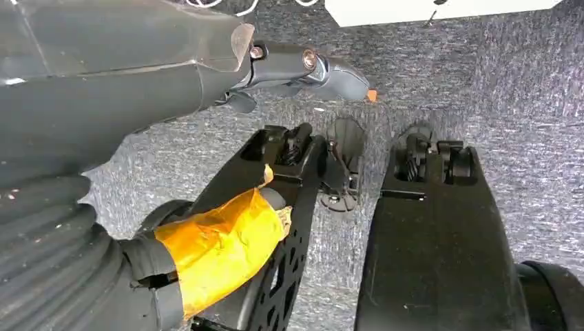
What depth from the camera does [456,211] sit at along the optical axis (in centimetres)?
23.5

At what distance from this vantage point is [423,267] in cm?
20.3

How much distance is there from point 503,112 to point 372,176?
31.3 cm

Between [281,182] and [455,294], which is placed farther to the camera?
[281,182]

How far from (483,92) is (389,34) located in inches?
9.50

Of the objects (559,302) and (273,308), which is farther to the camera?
(273,308)

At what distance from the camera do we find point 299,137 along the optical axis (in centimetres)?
35.0

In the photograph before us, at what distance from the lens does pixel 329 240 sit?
2.932ft

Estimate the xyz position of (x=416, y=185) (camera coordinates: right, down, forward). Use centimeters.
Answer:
(10.8, 1.7, 26.6)

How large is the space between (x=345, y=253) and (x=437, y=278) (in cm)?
72.2

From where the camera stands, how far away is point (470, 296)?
0.601ft

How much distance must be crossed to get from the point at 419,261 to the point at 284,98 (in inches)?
25.48

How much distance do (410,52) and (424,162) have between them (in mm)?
461

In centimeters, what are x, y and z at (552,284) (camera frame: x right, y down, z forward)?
(16.6, 7.6, 18.9)

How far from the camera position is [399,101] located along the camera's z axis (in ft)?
2.276

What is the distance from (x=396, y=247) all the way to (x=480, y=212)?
76 millimetres

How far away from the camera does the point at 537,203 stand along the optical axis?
25.26 inches

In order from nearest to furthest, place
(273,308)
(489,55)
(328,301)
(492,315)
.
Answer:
1. (492,315)
2. (273,308)
3. (489,55)
4. (328,301)

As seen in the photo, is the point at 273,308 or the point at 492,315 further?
the point at 273,308

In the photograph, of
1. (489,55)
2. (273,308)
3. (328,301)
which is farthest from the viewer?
(328,301)

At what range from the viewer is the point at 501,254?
19.9 cm

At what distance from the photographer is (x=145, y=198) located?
3.514ft

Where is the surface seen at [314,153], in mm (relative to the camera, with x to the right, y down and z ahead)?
(20, -15, 341)
